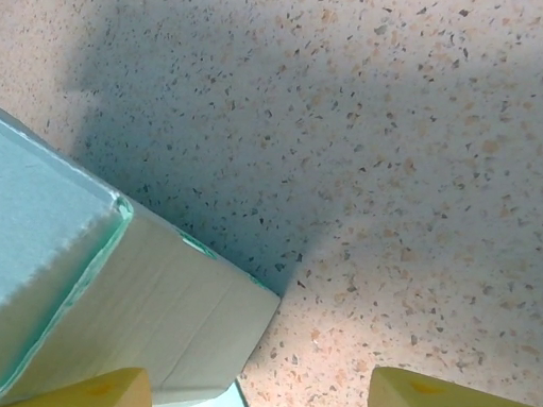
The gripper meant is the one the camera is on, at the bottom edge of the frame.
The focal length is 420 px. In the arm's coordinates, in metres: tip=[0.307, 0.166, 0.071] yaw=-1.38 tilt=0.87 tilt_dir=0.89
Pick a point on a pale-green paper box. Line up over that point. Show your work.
Pale-green paper box: pixel (12, 261)
Where the gripper would land: (367, 358)
Error right in the image ≈ -0.023 m
Error up in the image ≈ 0.026 m
Image right, in the arm's axes = (cos(yaw), sin(yaw)) = (cos(-1.38), sin(-1.38)) = (0.190, -0.982)
Image up, in the arm's axes = (-sin(yaw), cos(yaw)) = (0.982, 0.190)
Move = error right · image right + error up · image up = -0.023 · (0.190, -0.982) + 0.026 · (0.982, 0.190) = (0.021, 0.028) m
Goal = tip + move = (0.307, 0.166) + (0.021, 0.028) = (0.328, 0.194) m
Length of the move = √(0.021² + 0.028²) = 0.035 m
Lined up to begin with (within 0.02 m)? 0.035 ≥ 0.02, so no
